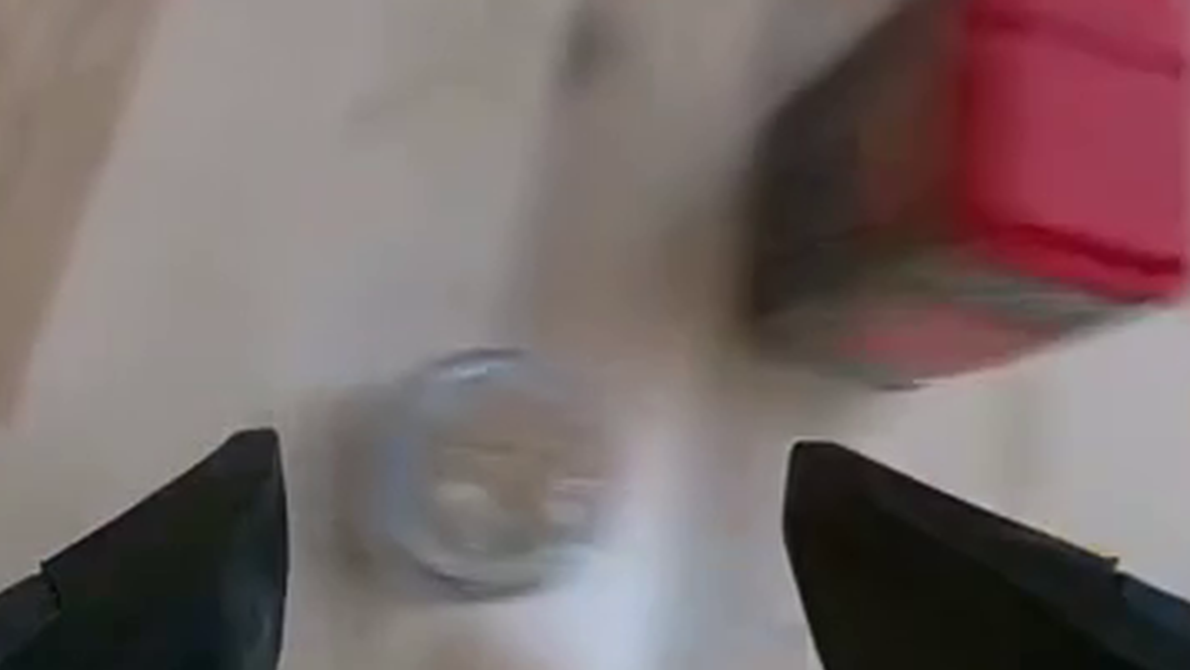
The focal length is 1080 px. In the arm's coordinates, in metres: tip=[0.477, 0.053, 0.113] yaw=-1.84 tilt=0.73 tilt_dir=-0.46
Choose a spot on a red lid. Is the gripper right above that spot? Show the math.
Red lid: pixel (1075, 78)
Where the gripper would land: (399, 592)
Offset right in the picture ≈ 0.097 m
Offset up in the picture ≈ 0.074 m
Picture right, in the arm's axes = (cos(yaw), sin(yaw)) = (cos(-1.84), sin(-1.84)) = (-0.266, -0.964)
Picture up, in the arm's axes = (-sin(yaw), cos(yaw)) = (0.964, -0.266)
Move = offset right · picture right + offset up · picture up = 0.097 · (-0.266, -0.964) + 0.074 · (0.964, -0.266) = (0.046, -0.113) m
New position = tip + move = (0.477, 0.053) + (0.046, -0.113) = (0.523, -0.060) m
Distance to move = √(0.046² + (-0.113)²) = 0.122 m
Lined up (within 0.02 m)? 0.122 ≥ 0.02, so no
